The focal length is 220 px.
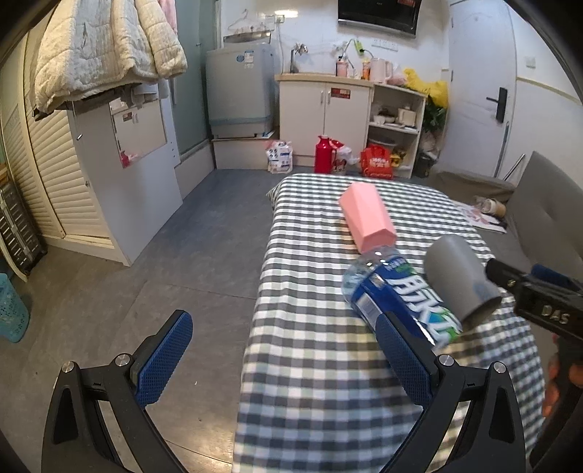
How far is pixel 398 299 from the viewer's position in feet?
0.498

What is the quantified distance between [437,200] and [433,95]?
173.5 centimetres

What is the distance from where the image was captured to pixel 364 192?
28.4 cm

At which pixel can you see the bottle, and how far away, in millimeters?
(400, 298), 151 millimeters

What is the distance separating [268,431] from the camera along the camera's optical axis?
0.131m

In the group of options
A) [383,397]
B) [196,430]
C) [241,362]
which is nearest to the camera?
[383,397]

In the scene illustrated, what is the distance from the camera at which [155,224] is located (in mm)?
1144

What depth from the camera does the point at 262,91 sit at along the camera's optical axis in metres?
1.368

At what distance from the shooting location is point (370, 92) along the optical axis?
1305 mm

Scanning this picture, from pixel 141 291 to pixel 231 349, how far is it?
1.669ft

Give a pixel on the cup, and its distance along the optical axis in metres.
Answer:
(461, 284), 0.168 metres

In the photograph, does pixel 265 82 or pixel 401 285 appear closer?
pixel 401 285

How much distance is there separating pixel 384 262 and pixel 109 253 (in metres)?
1.271

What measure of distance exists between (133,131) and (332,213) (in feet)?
3.588

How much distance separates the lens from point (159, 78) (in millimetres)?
624

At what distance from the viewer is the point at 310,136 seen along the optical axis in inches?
64.68

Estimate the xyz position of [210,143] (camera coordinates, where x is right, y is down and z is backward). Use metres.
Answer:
(-0.622, -0.914, -1.706)

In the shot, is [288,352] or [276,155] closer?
[288,352]

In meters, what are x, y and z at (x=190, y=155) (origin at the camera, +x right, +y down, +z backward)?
(-0.685, -0.697, -1.455)

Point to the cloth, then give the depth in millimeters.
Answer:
[310, 364], 176 millimeters
